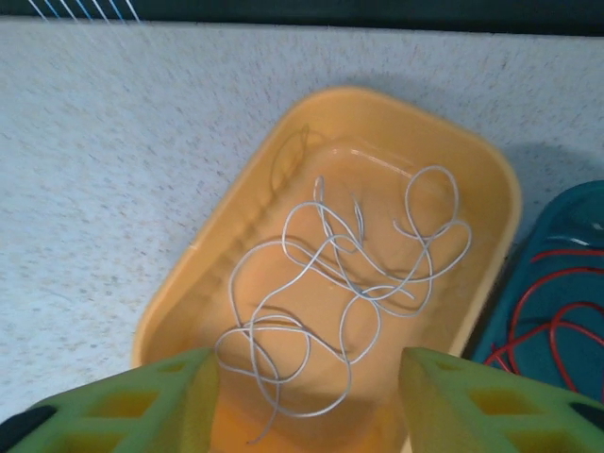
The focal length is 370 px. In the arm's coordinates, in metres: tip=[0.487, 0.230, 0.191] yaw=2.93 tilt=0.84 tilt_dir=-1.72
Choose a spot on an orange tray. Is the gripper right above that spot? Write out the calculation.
Orange tray: pixel (222, 246)
Going straight down, the gripper lands at: (325, 372)
Error right in the image ≈ -0.067 m
Error up in the image ≈ 0.080 m
Image right, in the arm's axes = (cos(yaw), sin(yaw)) = (cos(2.93), sin(2.93)) = (-0.978, 0.210)
Image up, in the arm's axes = (-sin(yaw), cos(yaw)) = (-0.210, -0.978)
Move = error right · image right + error up · image up = -0.067 · (-0.978, 0.210) + 0.080 · (-0.210, -0.978) = (0.049, -0.092) m
Target = tip + move = (0.487, 0.230) + (0.049, -0.092) = (0.536, 0.138) m
Length of the move = √(0.049² + (-0.092)²) = 0.104 m
Lined up (within 0.02 m)? 0.104 ≥ 0.02, so no
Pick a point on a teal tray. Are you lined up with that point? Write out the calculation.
Teal tray: pixel (576, 212)
Going straight down, the gripper lands at: (325, 372)
Error right in the image ≈ 0.167 m
Error up in the image ≈ 0.096 m
Image right, in the arm's axes = (cos(yaw), sin(yaw)) = (cos(2.93), sin(2.93)) = (-0.978, 0.210)
Image up, in the arm's axes = (-sin(yaw), cos(yaw)) = (-0.210, -0.978)
Move = error right · image right + error up · image up = 0.167 · (-0.978, 0.210) + 0.096 · (-0.210, -0.978) = (-0.183, -0.059) m
Target = tip + move = (0.487, 0.230) + (-0.183, -0.059) = (0.304, 0.171) m
Length of the move = √((-0.183)² + (-0.059)²) = 0.192 m
Lined up (within 0.02 m)? 0.192 ≥ 0.02, so no
